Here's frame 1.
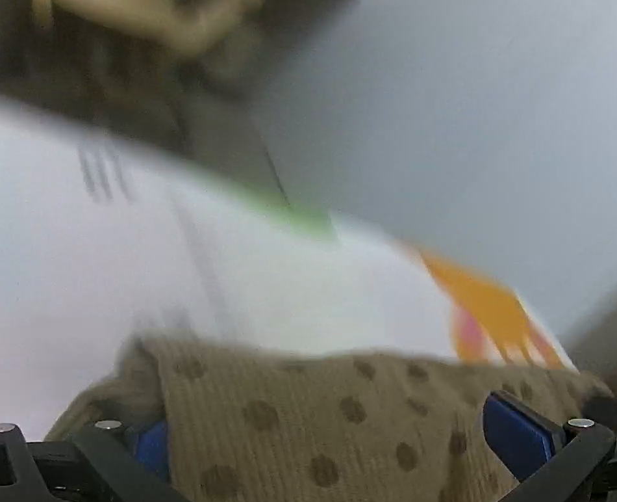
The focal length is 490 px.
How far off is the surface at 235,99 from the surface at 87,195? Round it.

Approximately 171 cm

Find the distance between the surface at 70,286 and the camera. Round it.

Approximately 21 cm

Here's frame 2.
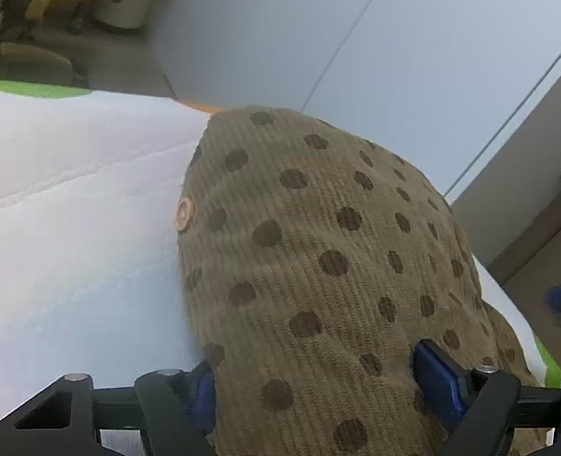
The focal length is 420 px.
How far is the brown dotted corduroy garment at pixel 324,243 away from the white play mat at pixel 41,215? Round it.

Approximately 13 cm

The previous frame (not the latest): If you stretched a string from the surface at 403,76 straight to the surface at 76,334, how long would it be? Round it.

Approximately 112 cm

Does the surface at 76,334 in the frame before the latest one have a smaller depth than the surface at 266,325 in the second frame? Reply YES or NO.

NO

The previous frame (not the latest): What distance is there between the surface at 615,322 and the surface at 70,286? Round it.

Approximately 83 cm

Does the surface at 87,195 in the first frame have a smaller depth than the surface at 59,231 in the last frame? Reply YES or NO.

NO

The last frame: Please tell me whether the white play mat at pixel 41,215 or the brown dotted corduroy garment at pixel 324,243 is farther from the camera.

The white play mat

